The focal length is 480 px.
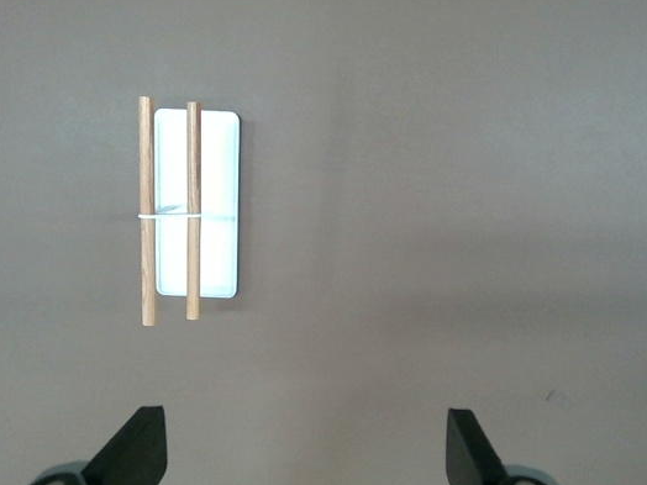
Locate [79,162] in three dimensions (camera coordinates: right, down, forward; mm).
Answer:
(-316, -104, 630)

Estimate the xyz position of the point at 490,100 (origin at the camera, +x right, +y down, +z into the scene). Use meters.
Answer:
(0.215, -0.182, 0.612)

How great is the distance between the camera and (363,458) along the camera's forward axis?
2.224ft

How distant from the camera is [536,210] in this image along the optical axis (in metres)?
0.629

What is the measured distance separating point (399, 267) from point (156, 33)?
0.429 metres

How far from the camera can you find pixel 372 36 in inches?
23.78

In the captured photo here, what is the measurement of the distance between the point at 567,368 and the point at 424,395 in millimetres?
205

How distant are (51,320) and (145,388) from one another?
157mm

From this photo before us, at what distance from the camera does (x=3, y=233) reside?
25.32 inches

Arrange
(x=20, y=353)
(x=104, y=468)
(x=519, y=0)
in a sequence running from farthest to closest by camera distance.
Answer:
(x=20, y=353)
(x=519, y=0)
(x=104, y=468)

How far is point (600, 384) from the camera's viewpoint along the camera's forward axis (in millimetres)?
658

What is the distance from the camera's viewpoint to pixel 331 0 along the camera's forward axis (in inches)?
23.59

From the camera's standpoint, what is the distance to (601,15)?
596mm

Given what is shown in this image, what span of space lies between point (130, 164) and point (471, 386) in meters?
0.551

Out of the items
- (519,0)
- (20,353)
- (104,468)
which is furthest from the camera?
(20,353)

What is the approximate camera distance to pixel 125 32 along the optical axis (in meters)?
0.608

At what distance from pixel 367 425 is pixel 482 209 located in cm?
34.1

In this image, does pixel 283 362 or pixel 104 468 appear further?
pixel 283 362

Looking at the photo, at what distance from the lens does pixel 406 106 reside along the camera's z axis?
2.014 ft

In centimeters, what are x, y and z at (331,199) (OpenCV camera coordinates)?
(1.1, -5.6, 63.1)

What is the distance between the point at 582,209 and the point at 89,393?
0.722m

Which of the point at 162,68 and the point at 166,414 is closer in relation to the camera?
the point at 162,68
